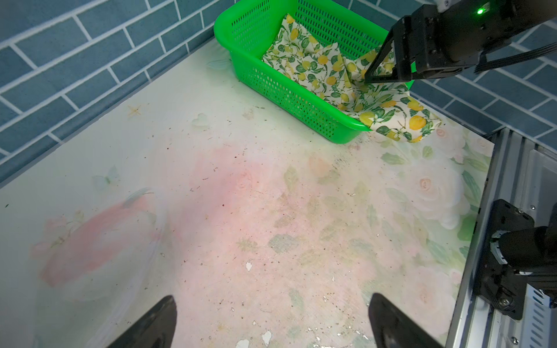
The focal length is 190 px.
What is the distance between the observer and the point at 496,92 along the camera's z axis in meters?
0.431

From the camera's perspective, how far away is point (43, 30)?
11.24 inches

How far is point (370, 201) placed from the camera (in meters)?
0.376

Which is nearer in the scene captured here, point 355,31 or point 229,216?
point 229,216

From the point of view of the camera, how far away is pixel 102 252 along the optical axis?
29.7cm

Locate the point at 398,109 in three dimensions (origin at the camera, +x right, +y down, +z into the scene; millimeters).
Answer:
(199, -113, 306)

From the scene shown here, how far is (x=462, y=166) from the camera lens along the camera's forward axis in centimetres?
43.3

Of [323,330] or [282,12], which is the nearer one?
[323,330]

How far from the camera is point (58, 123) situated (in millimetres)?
359

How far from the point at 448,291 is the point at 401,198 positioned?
0.159 m

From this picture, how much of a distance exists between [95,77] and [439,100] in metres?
0.766

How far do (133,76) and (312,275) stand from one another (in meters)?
0.527

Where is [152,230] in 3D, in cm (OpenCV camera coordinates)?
(-19.4, 6.6, 31.7)

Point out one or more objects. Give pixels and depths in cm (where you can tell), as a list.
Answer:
- green mesh basket (241, 39)
- lemon-print skirt (325, 69): 47.7 cm

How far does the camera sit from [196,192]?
34.8cm

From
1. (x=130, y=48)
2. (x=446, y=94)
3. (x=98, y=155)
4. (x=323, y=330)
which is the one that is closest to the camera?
(x=323, y=330)

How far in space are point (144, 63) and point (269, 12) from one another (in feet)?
0.993

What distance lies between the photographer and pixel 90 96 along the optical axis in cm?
38.0
